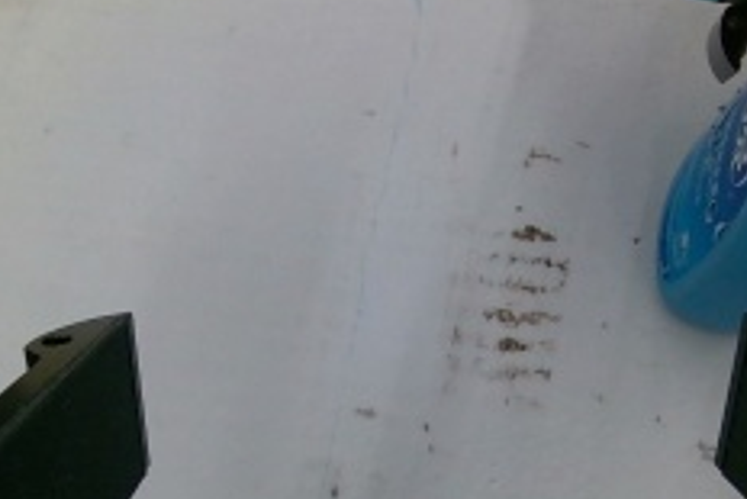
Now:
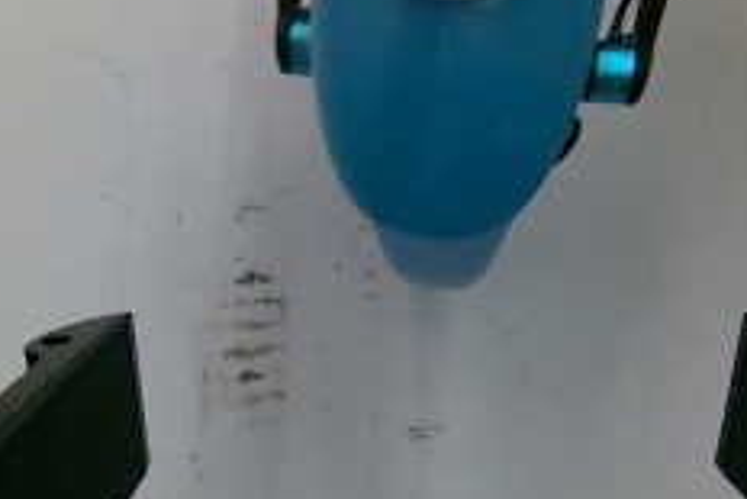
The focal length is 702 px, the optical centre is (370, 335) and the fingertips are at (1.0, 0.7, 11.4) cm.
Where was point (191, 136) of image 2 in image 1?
[483, 67]
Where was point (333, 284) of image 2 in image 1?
[628, 259]
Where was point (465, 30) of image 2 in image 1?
out of view
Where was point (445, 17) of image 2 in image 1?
out of view
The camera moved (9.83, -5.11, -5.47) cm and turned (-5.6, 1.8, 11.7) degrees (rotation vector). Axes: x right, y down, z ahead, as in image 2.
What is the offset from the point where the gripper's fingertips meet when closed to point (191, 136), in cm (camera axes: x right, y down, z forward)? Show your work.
In image 1: (483, 67)
Lens distortion: small
Corrected for the turn = (483, 67) rotated by (5.6, -1.8, -11.7) degrees = (399, -30)
Shift in x = 399 - 191 = 208 px
Pixels from centre = 399 - 370 = 29 px
Depth = (focal length * move right - pixels from centre * move ahead) / shift = (702 * 9.83 - 29 * (-5.47)) / 208 = (6900.66 - (-158.63)) / 208 = 7059.29 / 208 = 33.9 cm
Right of the camera = (x - centre x) * depth / focal length = (191 - 370) * 33.9 / 702 = -8.6 cm
Down from the camera = (y - centre y) * depth / focal length = (136 - 335) * 33.9 / 702 = -9.6 cm
Offset = (right, down, depth) - fingertips = (-8.6, -9.6, 33.9) - (1.0, 0.7, 11.4) = (-9.6, -10.3, 22.5) cm
If I closed now, would that point be between the fingertips? no
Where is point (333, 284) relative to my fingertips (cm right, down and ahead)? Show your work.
In image 1: (628, 259)
Lens distortion: small
Corrected for the turn = (628, 259) rotated by (5.6, -1.8, -11.7) degrees = (580, 141)
Shift in x = 580 - 333 = 247 px
Pixels from centre = 580 - 370 = 210 px
Depth = (focal length * move right - pixels from centre * move ahead) / shift = (702 * 9.83 - 210 * (-5.47)) / 247 = (6900.66 - (-1148.7)) / 247 = 8049.36 / 247 = 32.6 cm
Right of the camera = (x - centre x) * depth / focal length = (333 - 370) * 32.6 / 702 = -1.7 cm
Down from the camera = (y - centre y) * depth / focal length = (284 - 335) * 32.6 / 702 = -2.4 cm
Offset = (right, down, depth) - fingertips = (-1.7, -2.4, 32.6) - (1.0, 0.7, 11.4) = (-2.7, -3.1, 21.2) cm
If I closed now, would that point be between the fingertips? no
